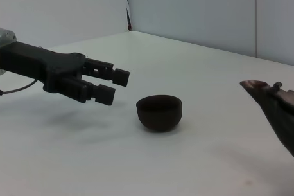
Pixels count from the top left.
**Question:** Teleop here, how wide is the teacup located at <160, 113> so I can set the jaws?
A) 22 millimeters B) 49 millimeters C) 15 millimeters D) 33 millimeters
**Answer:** B

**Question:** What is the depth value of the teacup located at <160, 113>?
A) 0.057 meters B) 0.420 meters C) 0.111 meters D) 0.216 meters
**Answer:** B

